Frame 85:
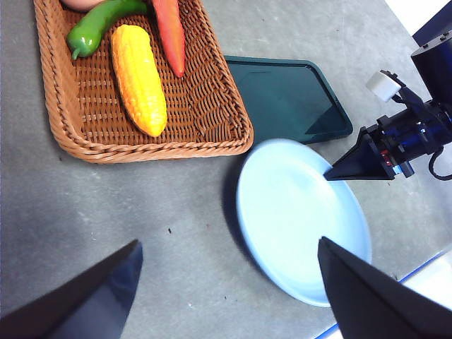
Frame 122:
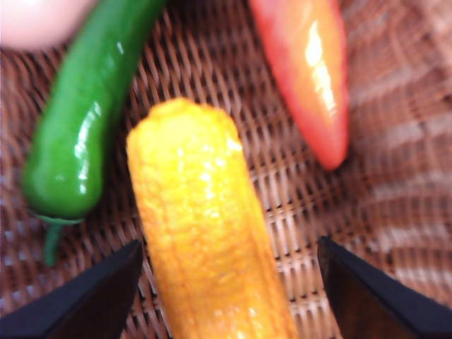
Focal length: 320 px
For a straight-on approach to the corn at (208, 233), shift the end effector 9 mm left and 12 mm up.
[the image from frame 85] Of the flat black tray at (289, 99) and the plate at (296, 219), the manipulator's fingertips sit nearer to the plate.
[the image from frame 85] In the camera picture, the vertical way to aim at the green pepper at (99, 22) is up.
